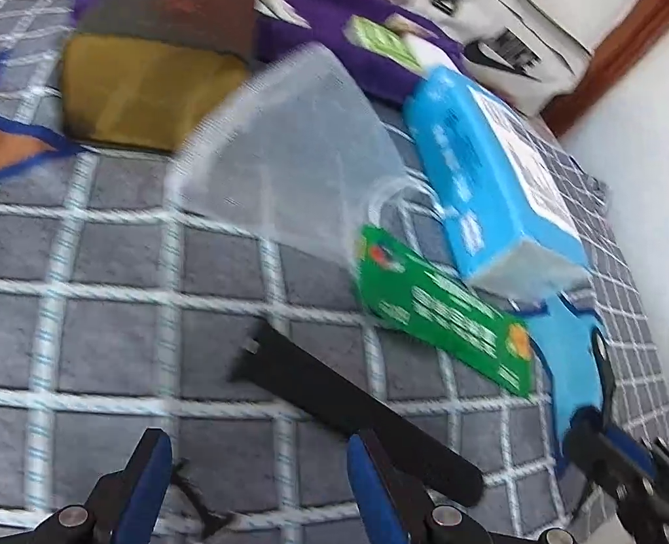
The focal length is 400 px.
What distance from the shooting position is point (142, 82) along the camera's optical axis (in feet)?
0.451

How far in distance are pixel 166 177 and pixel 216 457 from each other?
12.0 cm

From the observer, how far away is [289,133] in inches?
6.30

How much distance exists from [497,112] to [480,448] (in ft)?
0.721

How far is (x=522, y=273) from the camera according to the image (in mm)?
223

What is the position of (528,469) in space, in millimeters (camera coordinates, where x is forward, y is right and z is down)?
(190, 116, 104)

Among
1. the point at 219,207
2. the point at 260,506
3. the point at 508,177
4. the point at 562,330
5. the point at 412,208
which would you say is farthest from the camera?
the point at 562,330

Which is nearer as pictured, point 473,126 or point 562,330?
point 473,126

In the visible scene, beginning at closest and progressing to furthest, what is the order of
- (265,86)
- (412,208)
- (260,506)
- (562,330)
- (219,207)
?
1. (260,506)
2. (265,86)
3. (219,207)
4. (412,208)
5. (562,330)

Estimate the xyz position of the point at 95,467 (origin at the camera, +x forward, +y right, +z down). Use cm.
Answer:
(9.6, -7.2, 5.9)

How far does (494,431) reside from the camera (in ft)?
0.618

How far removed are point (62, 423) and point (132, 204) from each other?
0.304 ft

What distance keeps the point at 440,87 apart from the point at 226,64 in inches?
6.82

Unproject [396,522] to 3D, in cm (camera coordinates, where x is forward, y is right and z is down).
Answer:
(7.2, 1.5, 5.1)

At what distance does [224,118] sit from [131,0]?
7.7cm

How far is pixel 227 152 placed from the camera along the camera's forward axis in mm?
156

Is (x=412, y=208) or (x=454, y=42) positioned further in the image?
(x=454, y=42)

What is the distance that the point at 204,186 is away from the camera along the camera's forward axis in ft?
0.525

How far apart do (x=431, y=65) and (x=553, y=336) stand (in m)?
0.250

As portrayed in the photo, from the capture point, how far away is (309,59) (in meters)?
0.141

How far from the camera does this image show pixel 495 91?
20.02 inches

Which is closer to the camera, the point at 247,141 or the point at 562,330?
the point at 247,141

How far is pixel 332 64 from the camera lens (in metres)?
0.144
